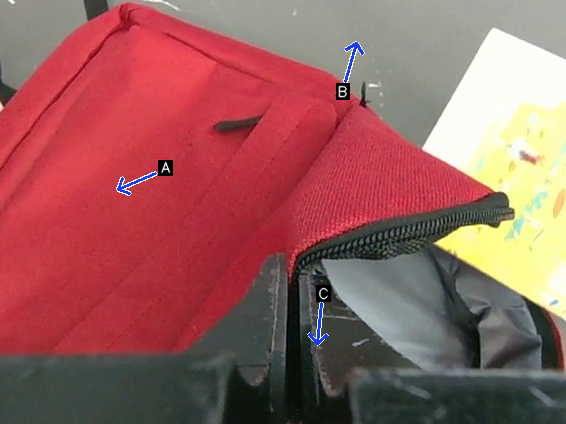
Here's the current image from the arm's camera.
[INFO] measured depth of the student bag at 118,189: 14.8 in
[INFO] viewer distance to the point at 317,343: 3.3 in
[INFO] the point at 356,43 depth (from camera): 19.3 in
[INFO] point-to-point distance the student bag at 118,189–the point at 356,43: 10.6 in
